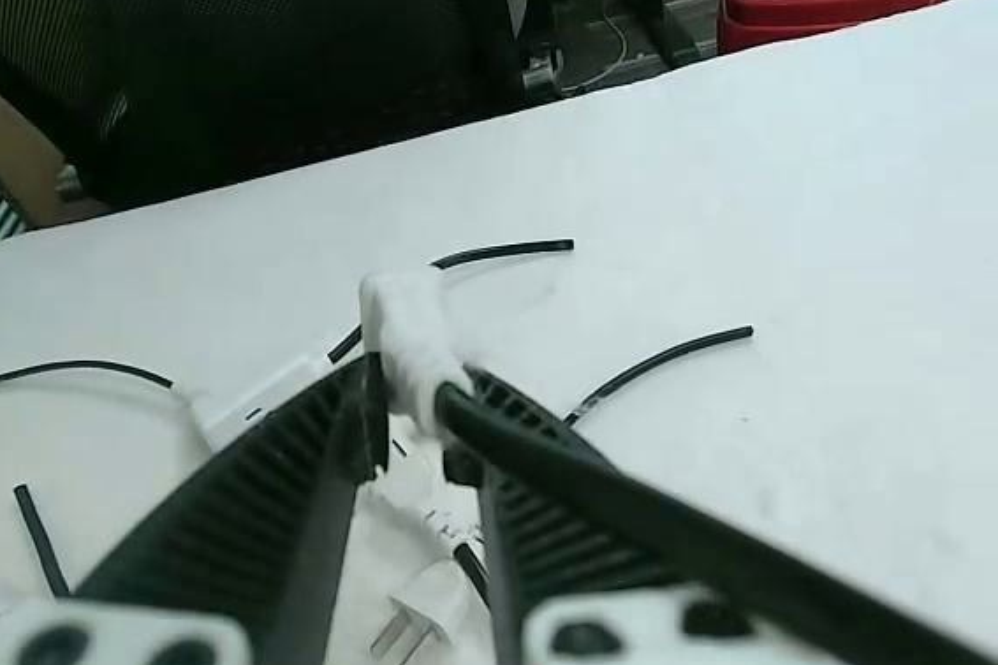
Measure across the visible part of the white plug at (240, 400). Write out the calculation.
Real size ≈ 4.6 cm
Opposite edges: (200, 430), (305, 355)
Size in the image = sqrt((305 - 200)^2 + (430 - 355)^2) = 129 px
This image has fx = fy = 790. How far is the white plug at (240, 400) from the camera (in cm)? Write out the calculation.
Distance = focal length * real size / size in the image = 790 * 4.6 / 129 = 28.2 cm
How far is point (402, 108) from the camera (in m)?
0.723
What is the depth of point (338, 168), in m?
0.453
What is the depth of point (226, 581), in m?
0.084
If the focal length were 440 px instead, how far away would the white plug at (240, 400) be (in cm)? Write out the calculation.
Distance = focal length * real size / size in the image = 440 * 4.6 / 129 = 15.7 cm
